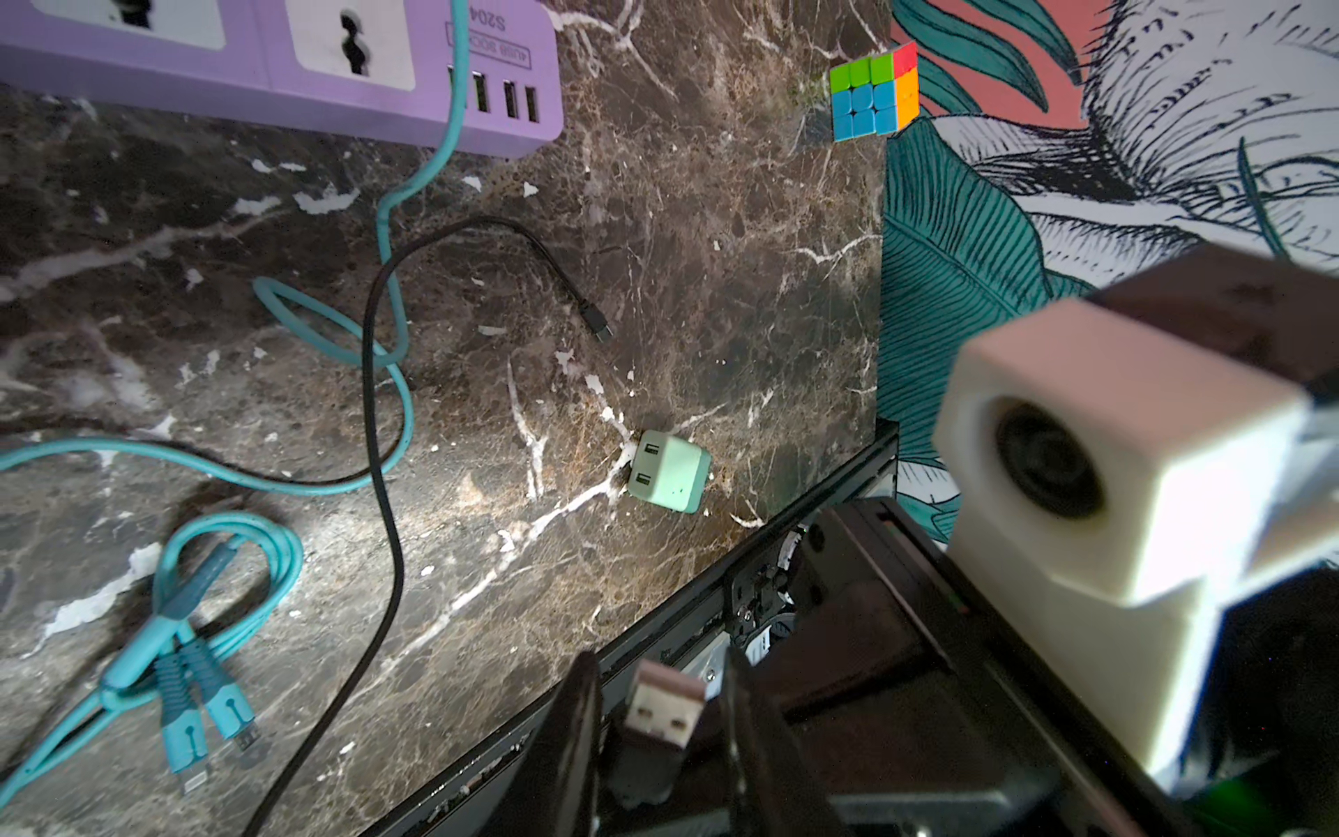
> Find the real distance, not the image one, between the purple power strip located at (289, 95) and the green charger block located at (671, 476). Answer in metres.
About 0.226 metres.
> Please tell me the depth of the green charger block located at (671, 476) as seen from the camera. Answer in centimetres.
About 28.5 centimetres.
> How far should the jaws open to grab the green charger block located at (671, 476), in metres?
About 0.049 metres.
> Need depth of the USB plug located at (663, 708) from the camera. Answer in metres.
About 0.084 metres.
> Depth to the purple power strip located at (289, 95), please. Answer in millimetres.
About 136 millimetres.
